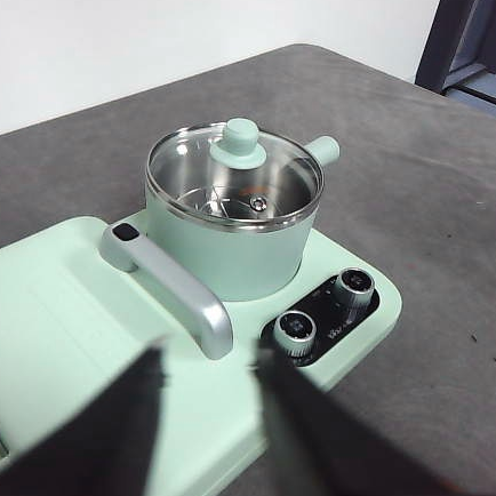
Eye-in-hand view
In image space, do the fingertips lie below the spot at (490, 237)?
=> yes
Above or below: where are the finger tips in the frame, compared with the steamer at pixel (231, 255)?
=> below
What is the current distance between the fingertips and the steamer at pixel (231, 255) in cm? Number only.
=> 29.9
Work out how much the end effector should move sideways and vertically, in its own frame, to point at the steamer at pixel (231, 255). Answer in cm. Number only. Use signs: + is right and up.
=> (1.6, -9.6)
